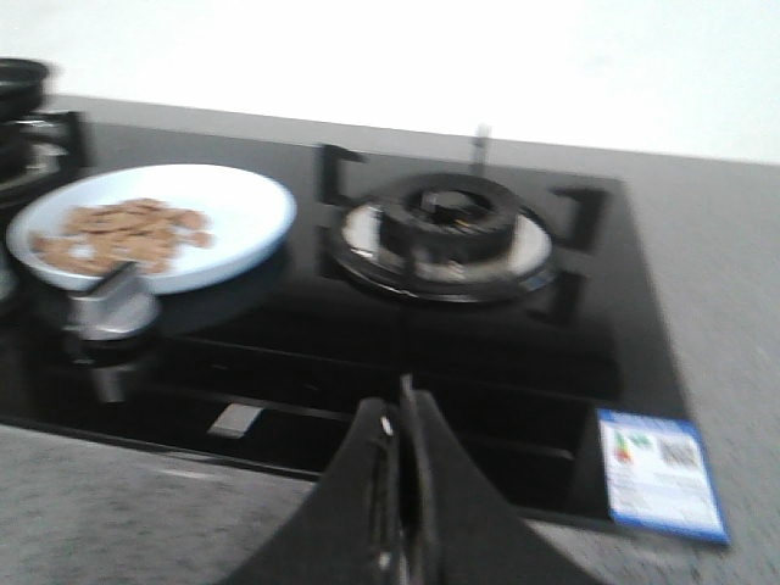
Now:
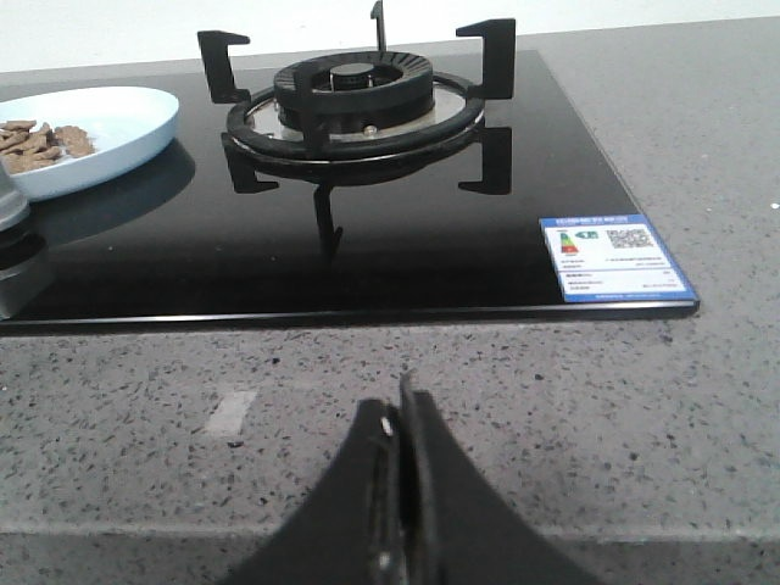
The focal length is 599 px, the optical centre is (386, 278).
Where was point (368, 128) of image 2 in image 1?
[452, 263]
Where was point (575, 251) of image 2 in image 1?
[627, 458]
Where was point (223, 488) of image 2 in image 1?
out of view
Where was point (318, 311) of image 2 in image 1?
hidden
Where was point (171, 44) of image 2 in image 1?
[279, 108]
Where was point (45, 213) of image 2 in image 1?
[167, 308]
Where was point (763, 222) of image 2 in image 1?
out of view
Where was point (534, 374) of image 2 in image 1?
out of view
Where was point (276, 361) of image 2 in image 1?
hidden
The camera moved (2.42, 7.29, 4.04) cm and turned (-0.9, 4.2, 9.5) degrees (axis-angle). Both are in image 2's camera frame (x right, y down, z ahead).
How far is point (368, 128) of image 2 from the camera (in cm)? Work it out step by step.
In image 1: (452, 263)
Lens distortion: small
Corrected for the turn = (452, 263) rotated by (0.9, -4.2, -9.5) degrees = (404, 247)
Shift in y = 247 − 128 = 119 px
Pixels from centre = 247 − 278 = -31 px
Depth = (focal length × move down − pixels from centre × move ahead) ÷ shift = (599 × 7.29 − (-31) × 4.04) ÷ 119 = (4366.71 − (-125.24)) ÷ 119 = 4491.95 ÷ 119 = 37.7 cm
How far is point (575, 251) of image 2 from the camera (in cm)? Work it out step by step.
In image 1: (627, 458)
Lens distortion: small
Corrected for the turn = (627, 458) rotated by (0.9, -4.2, -9.5) degrees = (601, 406)
Shift in y = 406 − 251 = 155 px
Pixels from centre = 406 − 278 = 128 px
Depth = (focal length × move down − pixels from centre × move ahead) ÷ shift = (599 × 7.29 − 128 × 4.04) ÷ 155 = (4366.71 − 517.12) ÷ 155 = 3849.59 ÷ 155 = 24.8 cm
